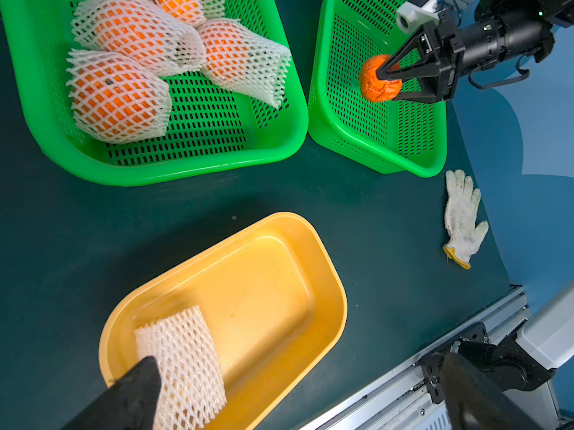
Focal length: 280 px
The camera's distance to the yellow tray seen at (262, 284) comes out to 36.7 cm.
